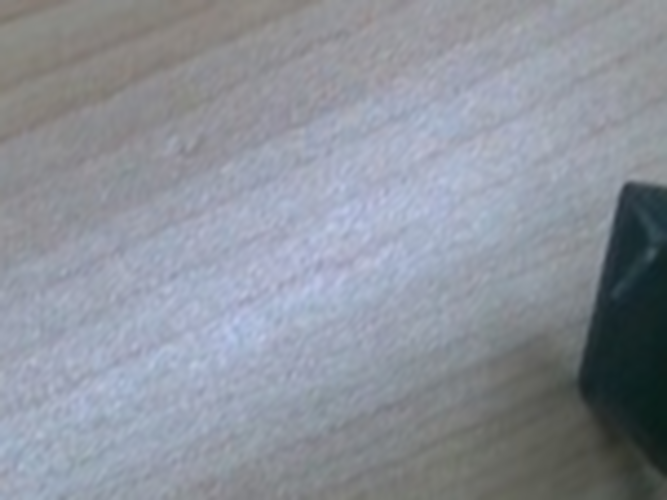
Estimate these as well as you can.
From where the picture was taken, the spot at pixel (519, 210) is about 12.3 cm away.
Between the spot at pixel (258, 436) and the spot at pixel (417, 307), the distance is 2.4 cm.
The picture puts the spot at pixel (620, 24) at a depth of 13.7 cm.
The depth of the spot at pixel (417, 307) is 11.5 cm.
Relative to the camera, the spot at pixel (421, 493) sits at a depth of 10.6 cm.
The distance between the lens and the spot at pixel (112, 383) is 10.2 cm.
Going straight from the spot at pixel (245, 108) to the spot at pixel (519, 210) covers 3.5 cm.
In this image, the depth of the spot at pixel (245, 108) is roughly 11.9 cm.
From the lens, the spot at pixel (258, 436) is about 10.4 cm away.
